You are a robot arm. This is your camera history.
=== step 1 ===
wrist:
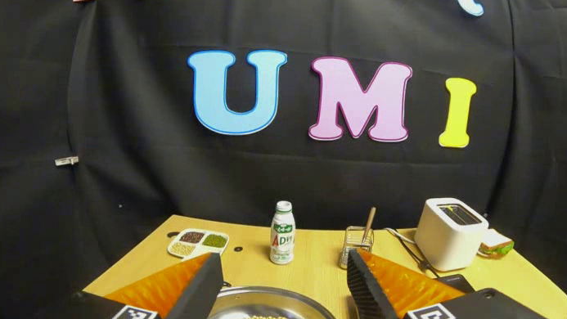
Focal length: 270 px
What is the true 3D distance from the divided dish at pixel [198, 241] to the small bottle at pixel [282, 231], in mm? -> 269
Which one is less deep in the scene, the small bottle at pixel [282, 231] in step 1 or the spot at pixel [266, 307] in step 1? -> spot at pixel [266, 307] in step 1
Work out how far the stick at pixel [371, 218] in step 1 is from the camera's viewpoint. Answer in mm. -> 682
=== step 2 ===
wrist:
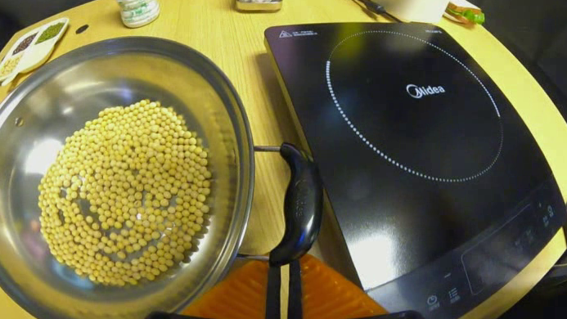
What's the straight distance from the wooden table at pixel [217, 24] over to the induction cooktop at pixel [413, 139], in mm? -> 326
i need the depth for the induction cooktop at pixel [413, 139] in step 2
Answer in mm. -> 188
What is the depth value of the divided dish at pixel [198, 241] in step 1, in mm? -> 710
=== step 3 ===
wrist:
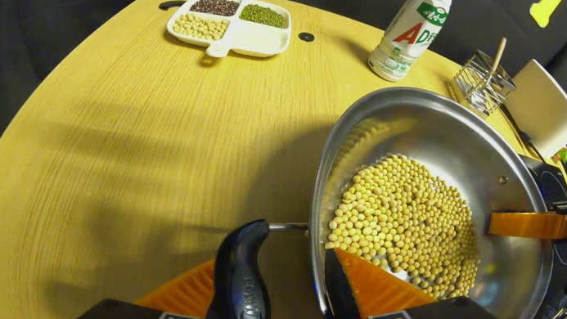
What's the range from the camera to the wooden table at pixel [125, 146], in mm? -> 180
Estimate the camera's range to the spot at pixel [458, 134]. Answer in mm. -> 227
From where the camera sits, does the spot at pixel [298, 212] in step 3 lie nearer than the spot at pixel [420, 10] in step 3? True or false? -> True
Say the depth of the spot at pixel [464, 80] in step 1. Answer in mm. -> 810
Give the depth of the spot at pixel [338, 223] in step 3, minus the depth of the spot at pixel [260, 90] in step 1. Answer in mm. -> -652
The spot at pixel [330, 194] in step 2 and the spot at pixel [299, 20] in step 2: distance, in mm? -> 318
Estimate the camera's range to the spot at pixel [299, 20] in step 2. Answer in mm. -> 344
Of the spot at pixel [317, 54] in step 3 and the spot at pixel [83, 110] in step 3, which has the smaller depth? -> spot at pixel [83, 110] in step 3
